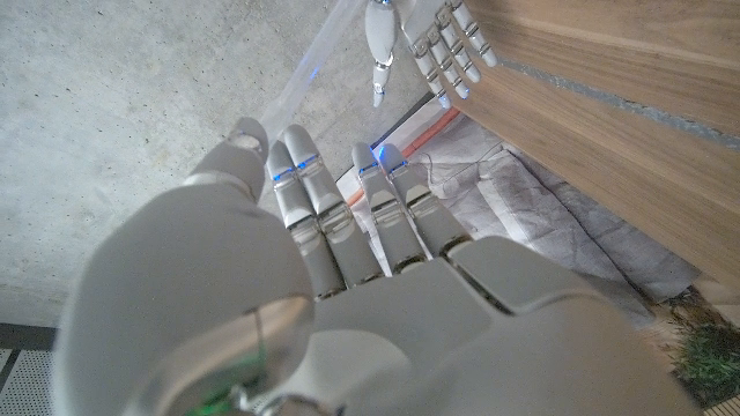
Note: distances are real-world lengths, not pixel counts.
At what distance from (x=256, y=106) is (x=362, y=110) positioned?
0.345 metres

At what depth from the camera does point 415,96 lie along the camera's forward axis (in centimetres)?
94.9

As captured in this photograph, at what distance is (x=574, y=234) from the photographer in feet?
1.706

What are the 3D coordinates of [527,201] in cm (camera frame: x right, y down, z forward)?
(37.1, -2.5, 58.6)

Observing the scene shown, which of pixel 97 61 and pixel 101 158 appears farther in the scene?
pixel 101 158

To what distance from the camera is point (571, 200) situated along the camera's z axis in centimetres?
54.0

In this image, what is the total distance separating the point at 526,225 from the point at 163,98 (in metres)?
0.947

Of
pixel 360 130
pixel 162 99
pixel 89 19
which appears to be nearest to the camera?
pixel 89 19

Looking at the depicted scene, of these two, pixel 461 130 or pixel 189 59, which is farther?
pixel 461 130

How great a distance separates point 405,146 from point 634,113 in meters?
0.609

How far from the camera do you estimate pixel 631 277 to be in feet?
1.463

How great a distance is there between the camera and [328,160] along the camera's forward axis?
97.2cm

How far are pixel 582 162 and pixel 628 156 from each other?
0.099 meters

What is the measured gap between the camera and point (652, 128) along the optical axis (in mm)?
309

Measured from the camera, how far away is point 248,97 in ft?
2.472

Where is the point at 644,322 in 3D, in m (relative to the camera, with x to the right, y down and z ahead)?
(0.431, 0.154, 0.398)

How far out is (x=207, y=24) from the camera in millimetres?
629

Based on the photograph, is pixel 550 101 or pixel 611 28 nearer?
pixel 611 28

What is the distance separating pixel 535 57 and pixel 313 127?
651 millimetres

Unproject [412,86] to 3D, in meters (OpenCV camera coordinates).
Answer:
(0.171, -0.418, 0.921)

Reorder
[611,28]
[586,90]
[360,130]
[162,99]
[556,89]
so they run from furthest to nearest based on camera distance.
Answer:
[360,130]
[162,99]
[556,89]
[586,90]
[611,28]

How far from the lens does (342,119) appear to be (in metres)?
0.899

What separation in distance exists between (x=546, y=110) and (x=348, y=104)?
0.588m
